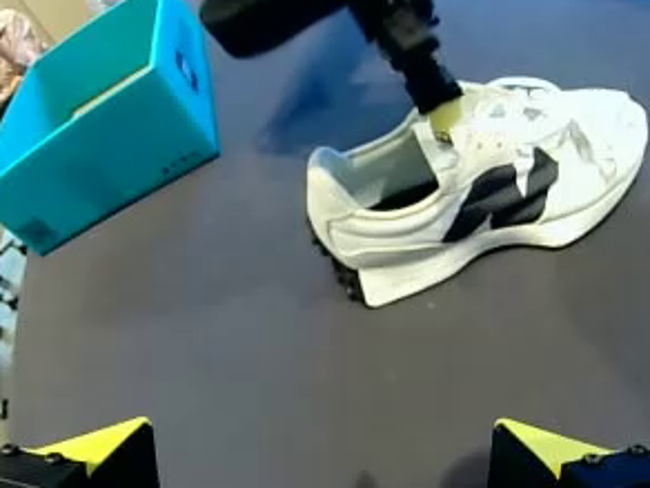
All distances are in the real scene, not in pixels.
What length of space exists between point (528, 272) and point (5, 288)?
7.697 ft

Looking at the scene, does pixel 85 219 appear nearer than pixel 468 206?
No

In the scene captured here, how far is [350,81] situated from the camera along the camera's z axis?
535 mm

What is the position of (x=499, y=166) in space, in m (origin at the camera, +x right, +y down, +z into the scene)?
(0.115, -0.051, 0.292)

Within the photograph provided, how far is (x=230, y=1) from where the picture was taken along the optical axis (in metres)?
0.201

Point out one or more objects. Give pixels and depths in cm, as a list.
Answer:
- shoe [508,183]: 30.1 cm

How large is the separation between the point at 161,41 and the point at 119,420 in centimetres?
41.0

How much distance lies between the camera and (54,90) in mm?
739

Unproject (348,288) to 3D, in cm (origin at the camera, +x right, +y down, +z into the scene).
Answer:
(1.9, 3.5, 37.4)

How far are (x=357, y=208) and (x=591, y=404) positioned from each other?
20.7 centimetres

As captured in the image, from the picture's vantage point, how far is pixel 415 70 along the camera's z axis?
246mm

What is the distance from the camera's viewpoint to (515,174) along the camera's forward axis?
0.299m

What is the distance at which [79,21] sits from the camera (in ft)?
7.559

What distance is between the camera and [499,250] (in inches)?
13.82

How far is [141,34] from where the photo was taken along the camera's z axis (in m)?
0.727

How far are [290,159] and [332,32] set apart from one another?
0.815ft

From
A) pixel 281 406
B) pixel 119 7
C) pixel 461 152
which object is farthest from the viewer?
pixel 119 7

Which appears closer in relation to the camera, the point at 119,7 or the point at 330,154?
the point at 330,154
